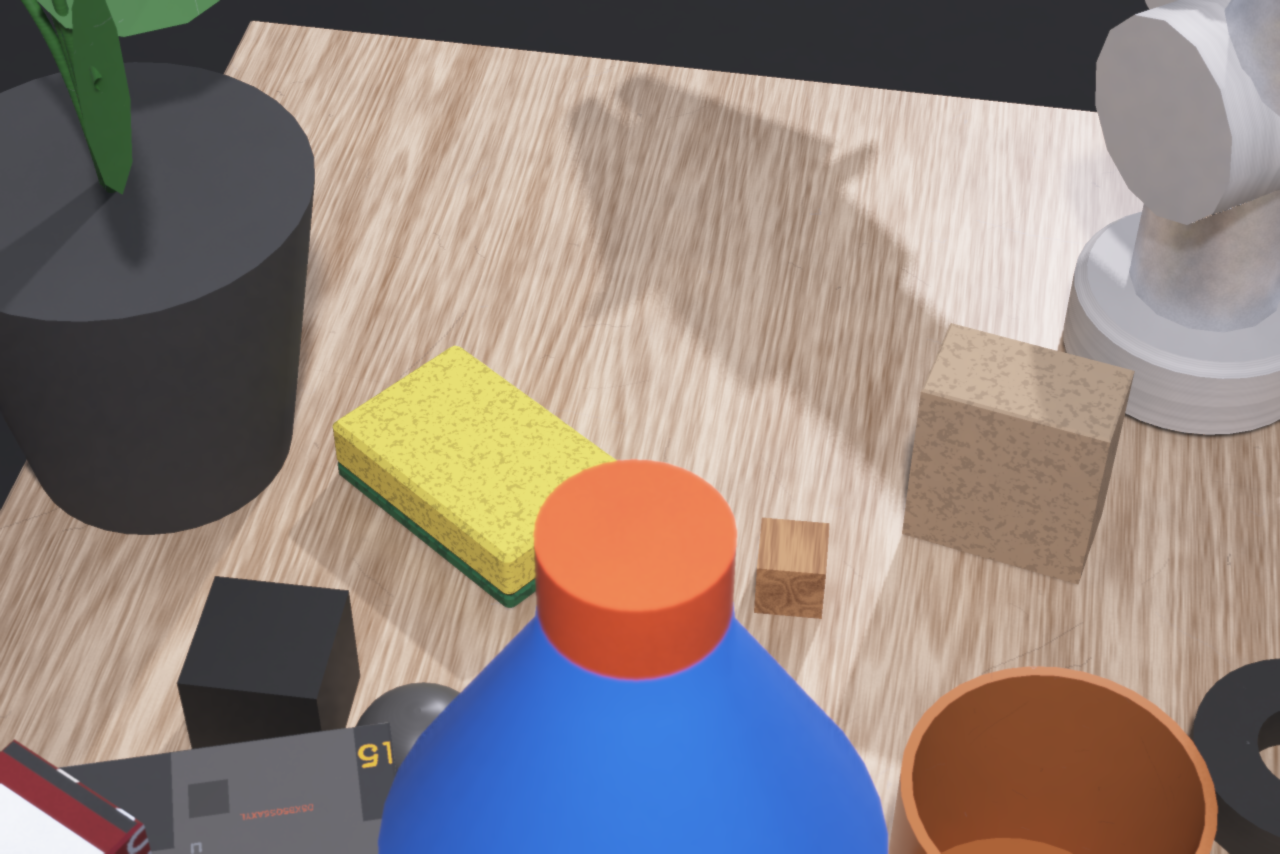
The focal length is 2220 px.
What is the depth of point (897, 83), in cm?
248.0
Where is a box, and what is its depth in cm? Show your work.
Location: (1014, 451)
Edge pixels: (984, 557), (1039, 346)
Apparent size = √((1039 − 984)² + (557 − 346)²) = 218 px
Physical size ≈ 7.5 cm
Distance = focal length × physical size / apparent size = 2220 × 7.5 / 218 = 76.4 cm
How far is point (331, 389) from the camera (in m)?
0.793
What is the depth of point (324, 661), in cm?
65.3
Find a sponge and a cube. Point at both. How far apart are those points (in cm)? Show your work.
Sponge: at (463, 466), depth ≈ 73.1 cm
Cube: at (791, 568), depth ≈ 70.5 cm
Gap in the image plane ≈ 11.1 cm
Depth gap = 73.1 − 70.5 = 2.6 cm
Distance = √(gap in the image plane² + depth gap²) = √(11.1² + 2.6²) = 11.4 cm
